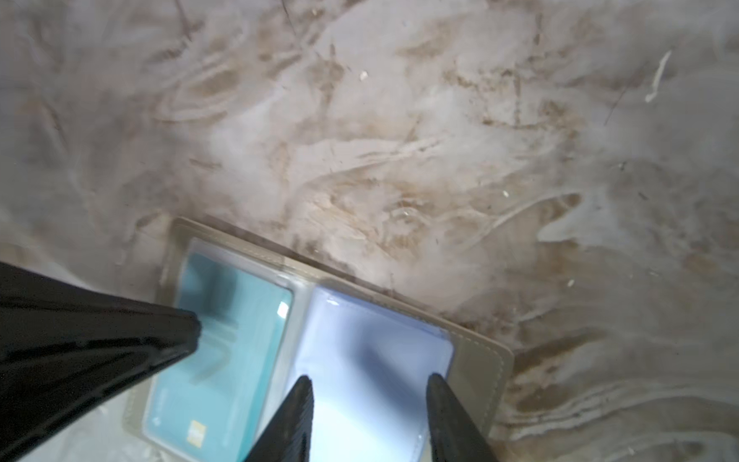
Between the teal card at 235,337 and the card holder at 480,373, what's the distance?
0.109 m
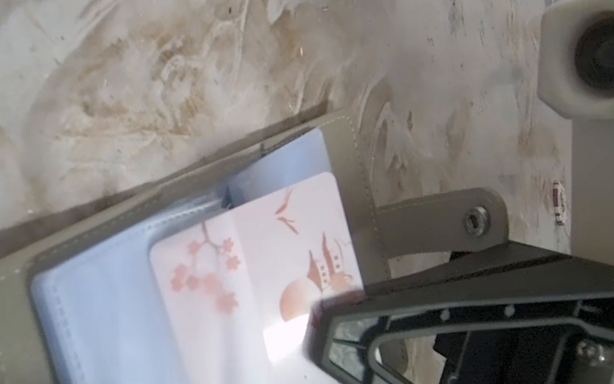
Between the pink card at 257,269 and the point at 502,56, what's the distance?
0.360 m
